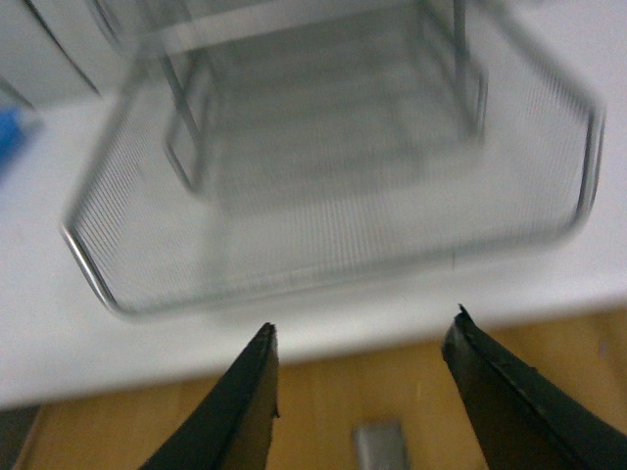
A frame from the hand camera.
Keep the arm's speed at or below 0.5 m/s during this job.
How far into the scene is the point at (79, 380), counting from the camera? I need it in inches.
11 in.
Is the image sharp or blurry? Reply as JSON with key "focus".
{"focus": "blurry"}
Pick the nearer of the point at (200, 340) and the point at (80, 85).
The point at (200, 340).
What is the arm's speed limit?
0.5 m/s
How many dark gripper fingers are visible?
Two fingers
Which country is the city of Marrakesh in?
Marrakesh is in Morocco.
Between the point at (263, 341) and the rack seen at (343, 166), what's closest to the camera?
The point at (263, 341).
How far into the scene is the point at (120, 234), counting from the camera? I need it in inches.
9 in.
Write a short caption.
A robot gripper faces a silver mesh rack on a white surface.
